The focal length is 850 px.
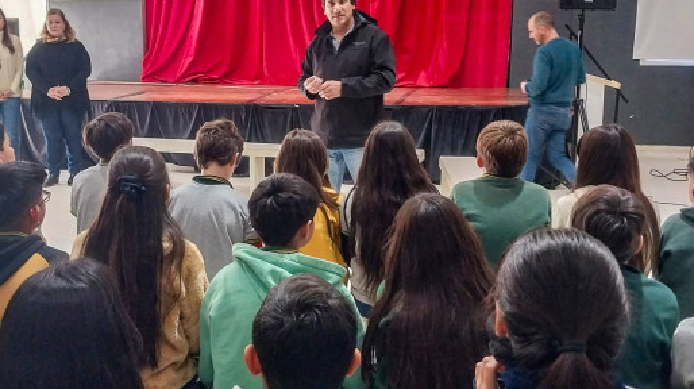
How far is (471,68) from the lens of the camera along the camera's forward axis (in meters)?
8.04

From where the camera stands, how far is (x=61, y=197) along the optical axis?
591 cm

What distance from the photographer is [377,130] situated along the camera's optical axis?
2615mm

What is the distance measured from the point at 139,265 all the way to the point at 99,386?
2.84 ft

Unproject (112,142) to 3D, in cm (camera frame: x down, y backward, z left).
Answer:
(-19, -312, 87)

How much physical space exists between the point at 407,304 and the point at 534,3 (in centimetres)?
680

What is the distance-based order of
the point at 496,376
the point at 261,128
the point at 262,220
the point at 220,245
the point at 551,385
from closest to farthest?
the point at 551,385, the point at 496,376, the point at 262,220, the point at 220,245, the point at 261,128

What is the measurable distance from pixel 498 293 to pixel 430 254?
60 cm

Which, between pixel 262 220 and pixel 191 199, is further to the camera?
pixel 191 199

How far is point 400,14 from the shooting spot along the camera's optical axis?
8.13 m

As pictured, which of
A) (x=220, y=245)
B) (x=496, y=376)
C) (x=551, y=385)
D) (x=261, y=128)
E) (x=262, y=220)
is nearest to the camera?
(x=551, y=385)

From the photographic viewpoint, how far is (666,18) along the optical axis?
7.86 m

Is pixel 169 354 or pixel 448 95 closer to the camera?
pixel 169 354

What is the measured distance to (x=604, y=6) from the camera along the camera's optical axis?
6.81 metres

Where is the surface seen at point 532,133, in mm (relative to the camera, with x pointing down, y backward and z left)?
(-397, -5620, -1202)

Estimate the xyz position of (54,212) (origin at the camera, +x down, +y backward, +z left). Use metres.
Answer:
(0.12, -5.51, 1.93)

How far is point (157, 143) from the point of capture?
6442mm

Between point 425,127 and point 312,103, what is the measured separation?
33.9 inches

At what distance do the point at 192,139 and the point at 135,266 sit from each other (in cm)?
479

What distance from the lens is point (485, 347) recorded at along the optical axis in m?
1.61

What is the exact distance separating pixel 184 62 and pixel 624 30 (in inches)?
166

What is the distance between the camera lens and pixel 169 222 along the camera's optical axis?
2014 mm

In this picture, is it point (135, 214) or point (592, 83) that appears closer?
point (135, 214)
